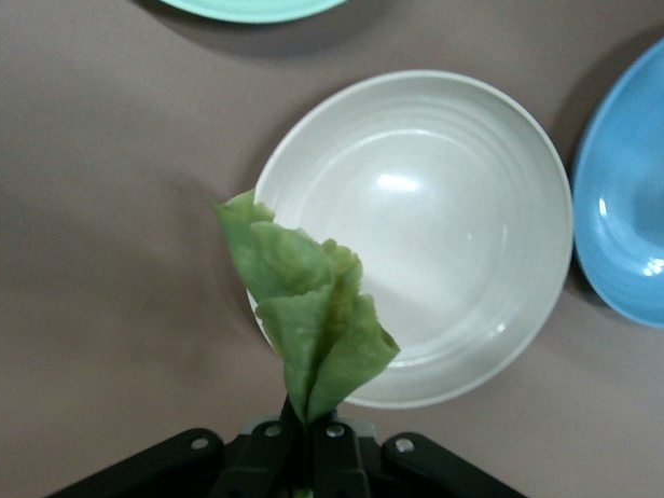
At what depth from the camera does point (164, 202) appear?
9.12 inches

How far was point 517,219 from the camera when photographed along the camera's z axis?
258 millimetres

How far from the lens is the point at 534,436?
31.5 centimetres

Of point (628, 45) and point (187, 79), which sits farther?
point (628, 45)

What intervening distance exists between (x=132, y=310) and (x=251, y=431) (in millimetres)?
153

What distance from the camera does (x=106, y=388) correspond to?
251 mm

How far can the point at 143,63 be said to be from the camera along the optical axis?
0.700ft

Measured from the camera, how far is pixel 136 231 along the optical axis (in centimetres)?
23.3

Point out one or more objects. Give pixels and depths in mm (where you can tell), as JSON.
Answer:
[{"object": "green lettuce", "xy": [310, 315], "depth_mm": 119}, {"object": "pale mint-green plate", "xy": [252, 0]}, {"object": "beige-pink plate", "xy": [455, 207], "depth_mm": 255}]

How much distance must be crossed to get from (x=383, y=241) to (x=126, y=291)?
15.2 centimetres

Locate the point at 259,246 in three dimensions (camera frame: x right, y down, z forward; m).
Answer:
(-0.022, -0.001, 0.125)

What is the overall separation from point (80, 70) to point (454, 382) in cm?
27.2

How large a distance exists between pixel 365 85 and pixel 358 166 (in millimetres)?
47

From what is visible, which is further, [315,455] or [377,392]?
[377,392]

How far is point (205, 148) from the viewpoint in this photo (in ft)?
0.748

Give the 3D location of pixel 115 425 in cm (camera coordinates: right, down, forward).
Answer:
(-13.4, 10.9, 25.8)

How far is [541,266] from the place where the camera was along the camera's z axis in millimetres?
258

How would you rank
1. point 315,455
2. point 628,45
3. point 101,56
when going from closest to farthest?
point 315,455 → point 101,56 → point 628,45
